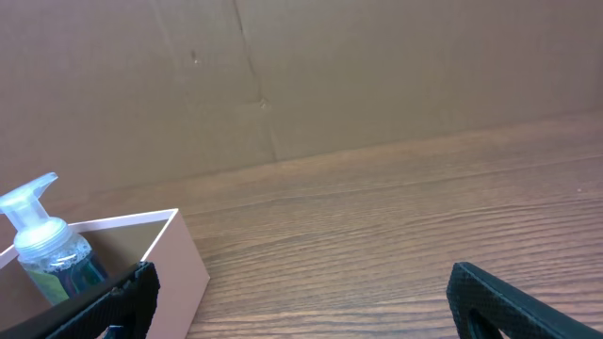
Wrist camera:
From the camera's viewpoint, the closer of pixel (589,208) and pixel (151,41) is pixel (589,208).
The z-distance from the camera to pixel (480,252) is 32.5 cm.
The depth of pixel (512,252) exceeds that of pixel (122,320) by 23.5 cm.
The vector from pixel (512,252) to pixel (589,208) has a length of 12.4 cm.
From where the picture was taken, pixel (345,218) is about 42.4 cm away.
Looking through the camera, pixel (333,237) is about 39.5 cm away.
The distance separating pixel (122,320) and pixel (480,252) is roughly 34.8 cm.
